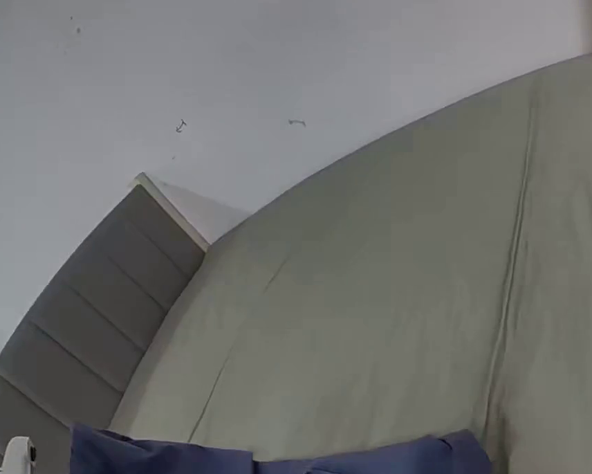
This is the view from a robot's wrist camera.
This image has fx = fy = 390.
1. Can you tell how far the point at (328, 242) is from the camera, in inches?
28.8
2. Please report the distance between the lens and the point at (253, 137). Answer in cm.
124.2
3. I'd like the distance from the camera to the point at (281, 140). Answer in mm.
1222
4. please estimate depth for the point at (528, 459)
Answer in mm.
204
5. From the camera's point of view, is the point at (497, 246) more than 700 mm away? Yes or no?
No
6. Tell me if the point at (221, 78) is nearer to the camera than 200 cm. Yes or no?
Yes
